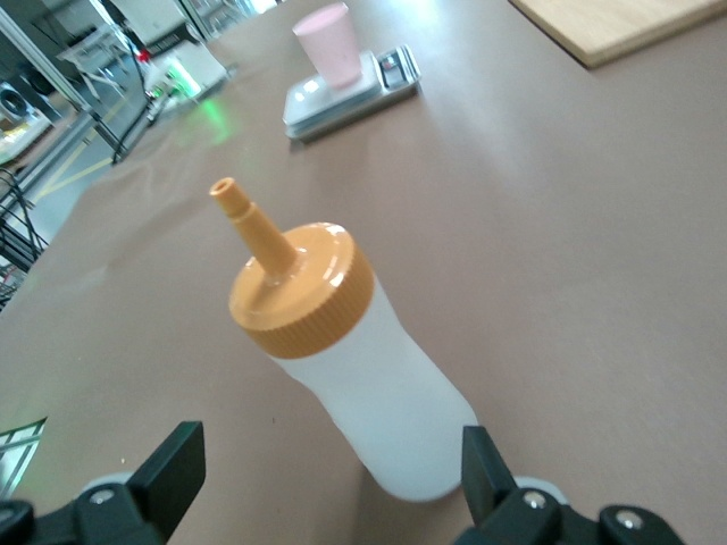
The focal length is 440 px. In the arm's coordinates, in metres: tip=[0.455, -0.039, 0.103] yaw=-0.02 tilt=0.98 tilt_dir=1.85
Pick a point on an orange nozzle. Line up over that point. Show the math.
Orange nozzle: at (276, 254)
Spot straight below the gripper: (428, 517)
Error right in the picture ≈ 0.006 m (measured parallel to the ground, though from here the point appears left of the landing spot)
Error up in the picture ≈ 0.036 m
Picture right, in the arm's axes = (cos(yaw), sin(yaw)) = (cos(-0.02), sin(-0.02)) = (1.000, -0.020)
Picture up, in the arm's axes = (-sin(yaw), cos(yaw)) = (0.020, 1.000)
Move = error right × picture right + error up × picture up = 0.006 × (1.000, -0.020) + 0.036 × (0.020, 1.000) = (0.007, 0.036) m
Target = tip + move = (0.455, -0.039) + (0.007, 0.036) = (0.462, -0.003) m
Length of the move = √(0.007² + 0.036²) = 0.037 m
Lined up before the move (within 0.02 m)? 0.037 ≥ 0.02, so no
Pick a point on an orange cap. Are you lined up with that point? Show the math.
Orange cap: at (301, 294)
Spot straight below the gripper: (428, 517)
Error right in the picture ≈ 0.013 m (measured parallel to the ground, though from here the point appears left of the landing spot)
Error up in the picture ≈ 0.022 m
Picture right, in the arm's axes = (cos(yaw), sin(yaw)) = (cos(-0.02), sin(-0.02)) = (1.000, -0.020)
Picture up, in the arm's axes = (-sin(yaw), cos(yaw)) = (0.020, 1.000)
Move = error right × picture right + error up × picture up = 0.013 × (1.000, -0.020) + 0.022 × (0.020, 1.000) = (0.013, 0.022) m
Target = tip + move = (0.455, -0.039) + (0.013, 0.022) = (0.468, -0.017) m
Length of the move = √(0.013² + 0.022²) = 0.026 m
Lined up (within 0.02 m)? 0.026 ≥ 0.02, so no
